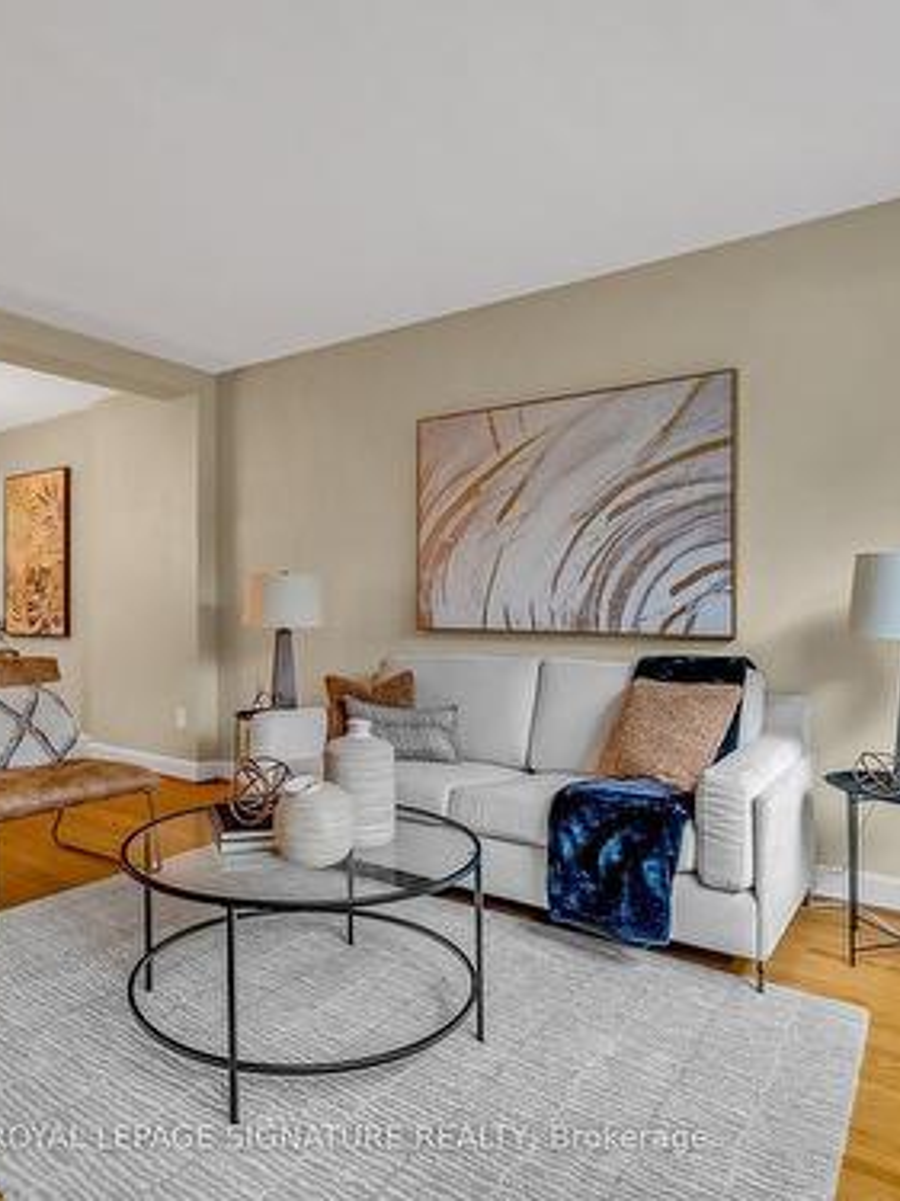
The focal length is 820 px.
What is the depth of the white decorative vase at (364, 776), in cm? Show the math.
Opposite edges: (359, 717), (362, 850)
Physical span ≈ 36.3 cm
Span in pixels = sqrt((362 - 359)^2 + (850 - 717)^2) = 133 px
Depth = focal length * physical span / span in pixels = 820 * 36.3 / 133 = 223.8 cm
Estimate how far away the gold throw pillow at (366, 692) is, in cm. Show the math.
Opposite edges: (327, 702), (414, 702)
Physical span ≈ 36.7 cm
Span in pixels = 414 - 327 = 87 px
Depth = focal length * physical span / span in pixels = 820 * 36.7 / 87 = 345.9 cm
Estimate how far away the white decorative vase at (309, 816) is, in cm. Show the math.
Opposite edges: (311, 775), (311, 868)
Physical span ≈ 23.2 cm
Span in pixels = 868 - 775 = 93 px
Depth = focal length * physical span / span in pixels = 820 * 23.2 / 93 = 204.6 cm
